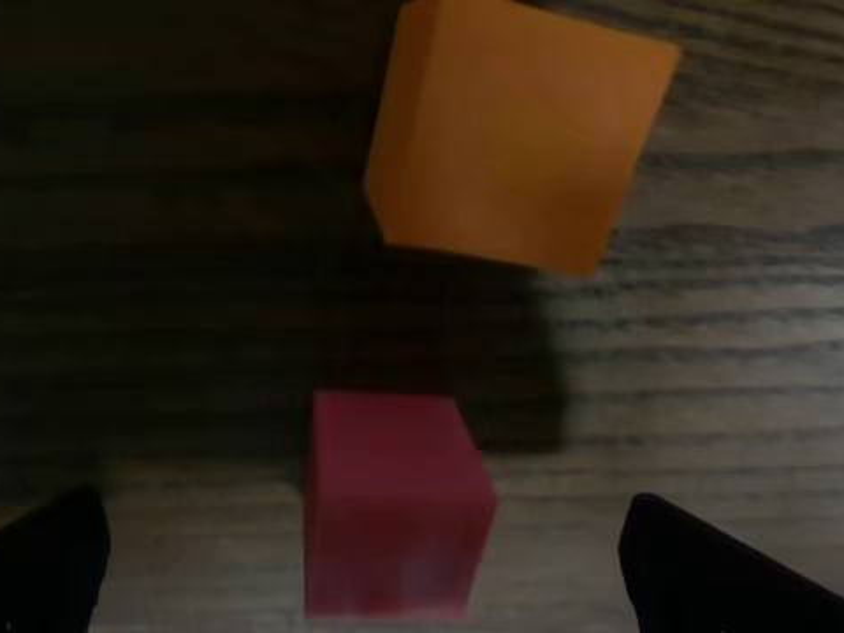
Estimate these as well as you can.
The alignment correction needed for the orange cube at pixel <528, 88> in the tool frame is 0.017 m right and 0.070 m up.
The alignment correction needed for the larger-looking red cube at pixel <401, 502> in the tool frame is 0.007 m right and 0.019 m up.
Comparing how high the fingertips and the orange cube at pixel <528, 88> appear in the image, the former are lower.
